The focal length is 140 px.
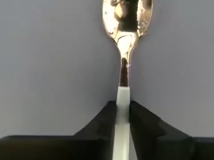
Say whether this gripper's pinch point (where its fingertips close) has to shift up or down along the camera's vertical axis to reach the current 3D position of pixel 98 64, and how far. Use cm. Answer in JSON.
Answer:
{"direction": "up", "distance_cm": 3.0}

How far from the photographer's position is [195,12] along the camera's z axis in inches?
3.15

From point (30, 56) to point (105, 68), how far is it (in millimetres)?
47

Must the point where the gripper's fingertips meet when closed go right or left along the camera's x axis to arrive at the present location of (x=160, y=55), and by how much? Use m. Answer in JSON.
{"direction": "right", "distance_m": 0.022}

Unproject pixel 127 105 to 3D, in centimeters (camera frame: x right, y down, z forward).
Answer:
(1.3, 1.6, 9.4)

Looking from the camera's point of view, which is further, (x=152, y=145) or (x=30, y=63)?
(x=30, y=63)

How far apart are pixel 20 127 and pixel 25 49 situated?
0.058 m

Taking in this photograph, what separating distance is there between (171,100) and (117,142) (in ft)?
0.153

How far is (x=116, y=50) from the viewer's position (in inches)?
3.44

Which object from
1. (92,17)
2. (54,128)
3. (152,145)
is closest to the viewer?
(152,145)

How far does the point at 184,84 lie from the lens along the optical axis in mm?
93

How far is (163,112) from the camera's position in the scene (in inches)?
3.92

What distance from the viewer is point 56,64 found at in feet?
0.296

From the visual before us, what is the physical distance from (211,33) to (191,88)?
35mm

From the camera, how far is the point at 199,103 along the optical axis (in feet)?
0.319

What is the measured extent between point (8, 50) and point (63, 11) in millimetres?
42

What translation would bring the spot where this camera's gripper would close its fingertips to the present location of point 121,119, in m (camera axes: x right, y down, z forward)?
(-0.001, 0.006, -0.013)

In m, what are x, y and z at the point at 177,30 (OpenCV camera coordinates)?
(0.041, -0.029, 0.083)

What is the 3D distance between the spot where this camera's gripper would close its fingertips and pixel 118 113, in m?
0.015

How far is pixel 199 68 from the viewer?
90 mm

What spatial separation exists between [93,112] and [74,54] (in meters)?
0.042

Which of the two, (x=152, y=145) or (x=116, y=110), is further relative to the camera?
(x=116, y=110)

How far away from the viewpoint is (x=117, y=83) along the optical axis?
0.307 ft

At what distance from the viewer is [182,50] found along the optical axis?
3.41 inches

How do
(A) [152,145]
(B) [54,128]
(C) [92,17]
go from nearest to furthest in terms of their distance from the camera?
1. (A) [152,145]
2. (C) [92,17]
3. (B) [54,128]

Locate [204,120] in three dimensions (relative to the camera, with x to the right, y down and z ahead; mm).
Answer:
(69, 29, 101)

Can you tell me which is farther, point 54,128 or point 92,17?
point 54,128
